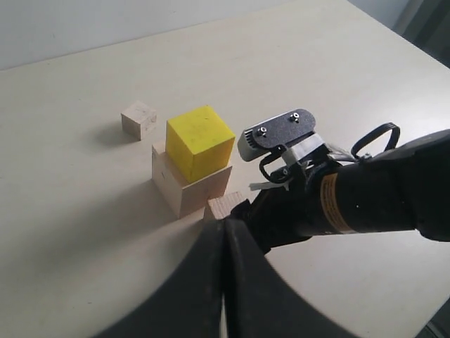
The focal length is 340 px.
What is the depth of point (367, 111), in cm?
69.6
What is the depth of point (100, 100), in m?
0.607
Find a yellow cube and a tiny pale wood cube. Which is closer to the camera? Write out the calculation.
Yellow cube: at (199, 139), depth ≈ 40.3 cm
Tiny pale wood cube: at (139, 116), depth ≈ 54.4 cm
Compare the depths: 40.3 < 54.4
Closer to the camera: yellow cube
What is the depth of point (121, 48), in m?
0.707
